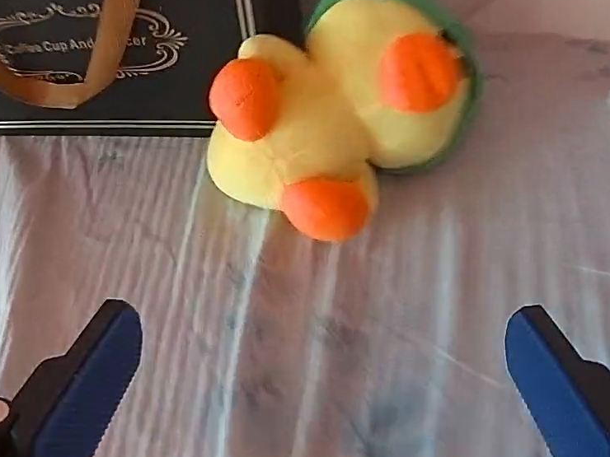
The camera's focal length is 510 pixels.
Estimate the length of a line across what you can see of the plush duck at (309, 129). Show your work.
Physical span ~ 16.1 cm
Endpoints: (227, 194), (452, 18)
Span in the image = sqrt((452 - 227)**2 + (194 - 18)**2) = 286 px
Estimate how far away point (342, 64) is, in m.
0.263
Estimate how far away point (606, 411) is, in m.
0.069
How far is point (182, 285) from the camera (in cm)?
28.6
